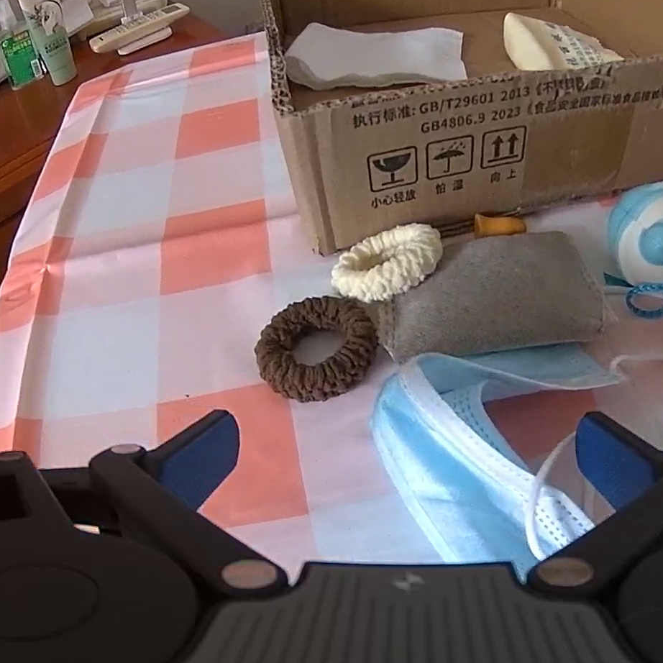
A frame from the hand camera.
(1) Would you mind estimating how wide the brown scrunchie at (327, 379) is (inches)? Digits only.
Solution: 1.8
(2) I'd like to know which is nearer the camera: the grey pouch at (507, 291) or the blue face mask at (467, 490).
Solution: blue face mask
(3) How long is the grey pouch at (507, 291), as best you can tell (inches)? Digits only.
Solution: 3.7
